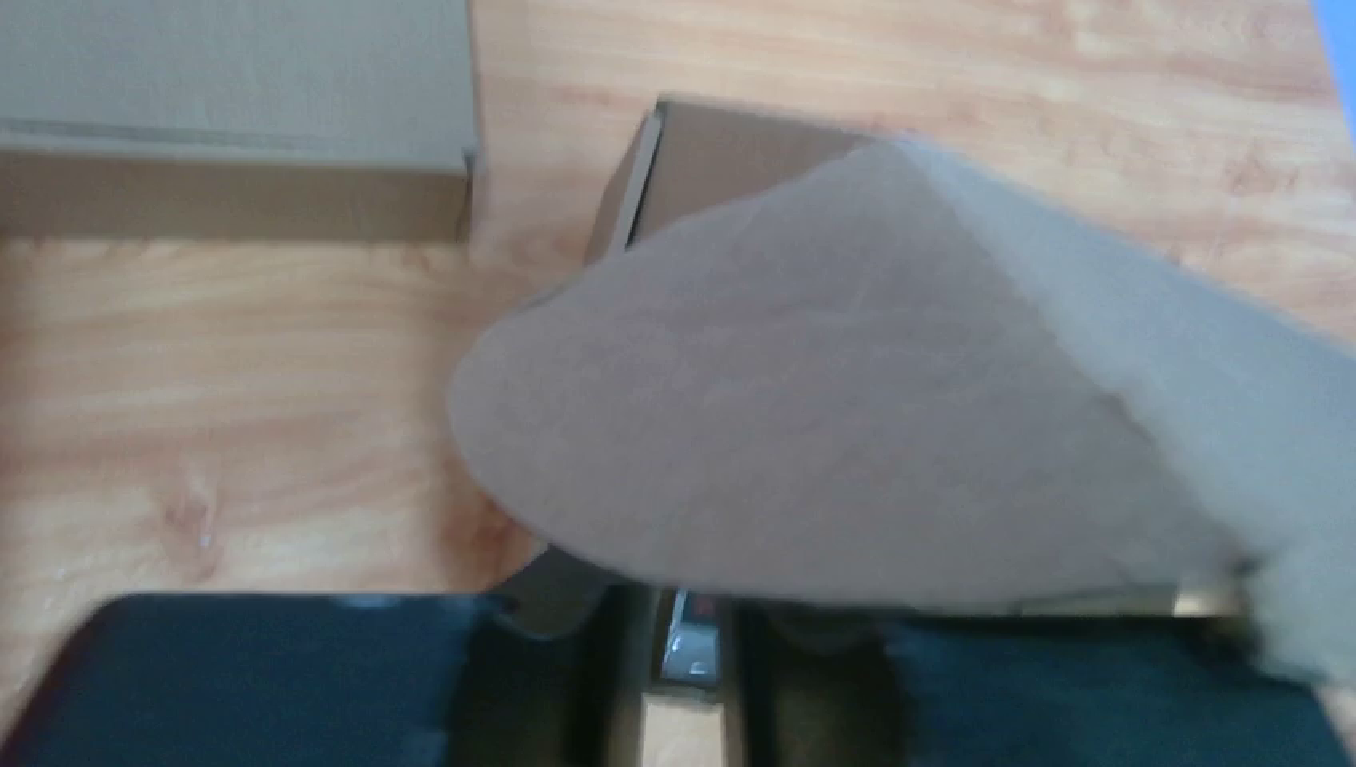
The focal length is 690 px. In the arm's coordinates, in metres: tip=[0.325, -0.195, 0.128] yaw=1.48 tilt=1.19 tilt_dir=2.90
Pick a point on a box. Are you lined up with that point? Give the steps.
Box: pixel (213, 119)
Spot straight below the gripper: (684, 471)
Gap right in the picture ≈ -0.114 m
Gap up in the picture ≈ 0.093 m
Picture right, in the arm's axes = (cos(yaw), sin(yaw)) = (cos(1.48), sin(1.48)) = (0.091, 0.996)
Picture up, in the arm's axes = (-sin(yaw), cos(yaw)) = (-0.996, 0.091)
Move = gap right * picture right + gap up * picture up = -0.114 * (0.091, 0.996) + 0.093 * (-0.996, 0.091) = (-0.103, -0.105) m
New position = tip + move = (0.325, -0.195) + (-0.103, -0.105) = (0.222, -0.300) m
Length of the move = sqrt((-0.103)^2 + (-0.105)^2) = 0.147 m
Lined up (within 0.02 m)? 0.147 >= 0.02, so no
